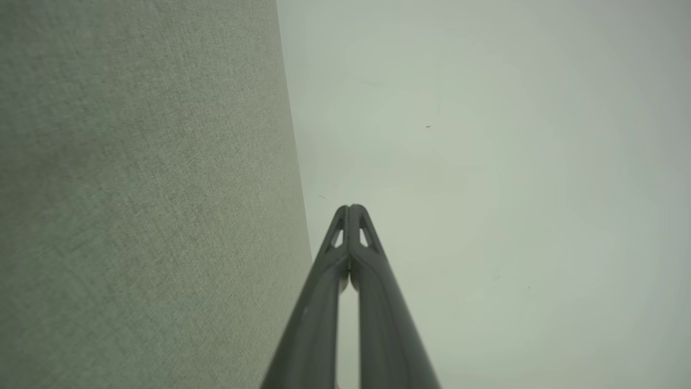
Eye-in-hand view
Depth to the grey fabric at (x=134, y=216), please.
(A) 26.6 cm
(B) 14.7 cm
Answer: B
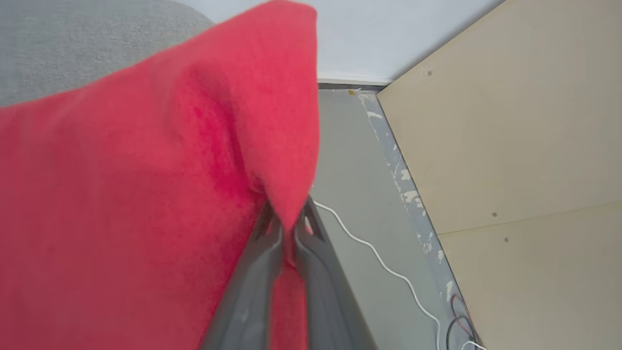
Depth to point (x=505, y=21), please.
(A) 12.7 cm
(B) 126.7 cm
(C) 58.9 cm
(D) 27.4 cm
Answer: C
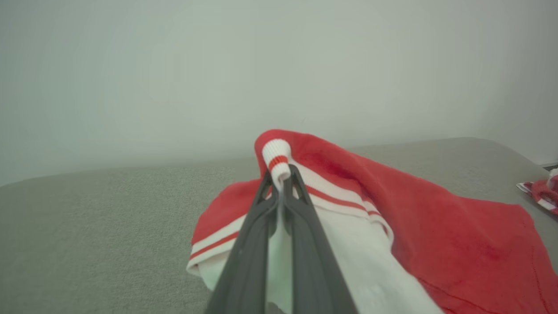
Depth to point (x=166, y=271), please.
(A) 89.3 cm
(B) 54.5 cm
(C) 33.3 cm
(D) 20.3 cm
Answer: D
